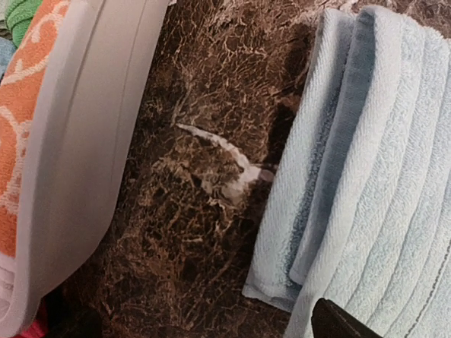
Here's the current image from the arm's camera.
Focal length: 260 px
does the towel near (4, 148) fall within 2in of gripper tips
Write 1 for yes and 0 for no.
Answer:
0
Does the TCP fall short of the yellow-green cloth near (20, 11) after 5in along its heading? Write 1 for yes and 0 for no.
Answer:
0
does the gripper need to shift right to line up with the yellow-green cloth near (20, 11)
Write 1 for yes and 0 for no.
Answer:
0
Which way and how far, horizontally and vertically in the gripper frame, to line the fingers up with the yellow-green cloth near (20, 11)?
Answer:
4.2in left / 5.4in up
